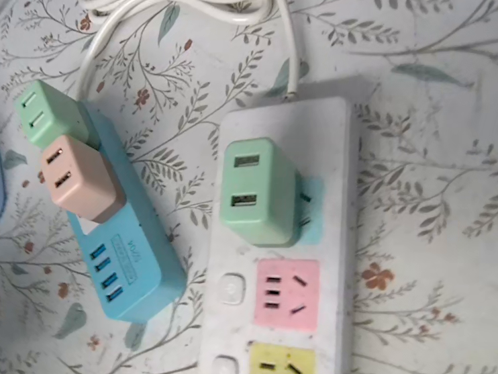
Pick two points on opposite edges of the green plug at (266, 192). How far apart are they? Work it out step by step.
Real span ≈ 4.0 cm
Endpoints: (220, 191), (298, 193)
Span in the image = √((298 − 220)² + (193 − 191)²) = 78 px
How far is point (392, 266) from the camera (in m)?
0.242
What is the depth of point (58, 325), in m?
0.346
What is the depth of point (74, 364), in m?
0.331
